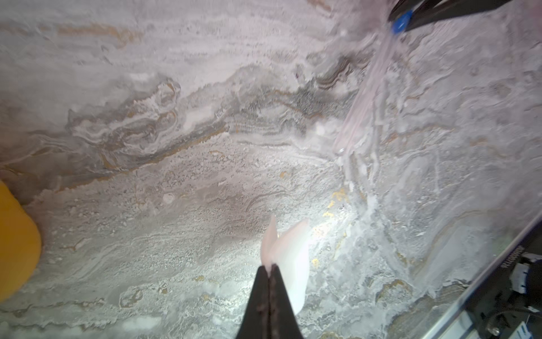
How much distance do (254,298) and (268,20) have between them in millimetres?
111

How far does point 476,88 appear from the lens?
105 millimetres

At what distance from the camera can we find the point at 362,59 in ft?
0.306

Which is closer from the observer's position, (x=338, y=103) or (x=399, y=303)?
(x=338, y=103)

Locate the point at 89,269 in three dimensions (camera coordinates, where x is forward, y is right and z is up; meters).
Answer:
(0.093, -0.088, -0.047)

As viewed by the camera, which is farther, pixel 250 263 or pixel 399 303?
pixel 399 303

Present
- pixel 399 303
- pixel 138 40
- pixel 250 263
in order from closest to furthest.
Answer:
pixel 138 40
pixel 250 263
pixel 399 303

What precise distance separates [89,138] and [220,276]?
8.8 cm

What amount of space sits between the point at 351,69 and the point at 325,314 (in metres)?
0.140

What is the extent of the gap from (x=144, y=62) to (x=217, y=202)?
6.7 centimetres

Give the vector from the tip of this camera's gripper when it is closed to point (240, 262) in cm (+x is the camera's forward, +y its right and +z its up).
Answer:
(0.7, -1.5, 0.2)

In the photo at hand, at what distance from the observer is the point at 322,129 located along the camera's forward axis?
97 mm

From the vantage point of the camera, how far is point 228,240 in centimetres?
10.0

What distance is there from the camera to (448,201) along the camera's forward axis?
11.6cm

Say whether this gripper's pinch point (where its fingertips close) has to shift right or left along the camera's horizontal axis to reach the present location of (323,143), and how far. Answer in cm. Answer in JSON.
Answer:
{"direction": "right", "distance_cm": 2.9}

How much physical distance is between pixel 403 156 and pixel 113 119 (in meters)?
0.147

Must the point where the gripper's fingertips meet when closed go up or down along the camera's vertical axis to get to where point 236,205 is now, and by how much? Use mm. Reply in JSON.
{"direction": "up", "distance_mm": 32}

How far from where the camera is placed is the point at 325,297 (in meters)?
0.122

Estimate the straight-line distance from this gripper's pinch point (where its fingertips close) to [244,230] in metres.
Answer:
0.024

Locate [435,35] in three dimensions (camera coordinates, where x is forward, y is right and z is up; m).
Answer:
(0.095, 0.084, 0.062)

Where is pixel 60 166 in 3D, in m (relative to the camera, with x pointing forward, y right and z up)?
(0.084, -0.093, 0.000)

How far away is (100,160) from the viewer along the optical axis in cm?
8.6

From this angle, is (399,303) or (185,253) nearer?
(185,253)

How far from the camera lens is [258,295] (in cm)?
7.6

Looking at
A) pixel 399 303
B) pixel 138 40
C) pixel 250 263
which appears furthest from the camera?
pixel 399 303

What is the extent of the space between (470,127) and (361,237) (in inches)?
3.38

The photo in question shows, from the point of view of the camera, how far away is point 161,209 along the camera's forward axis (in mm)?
93
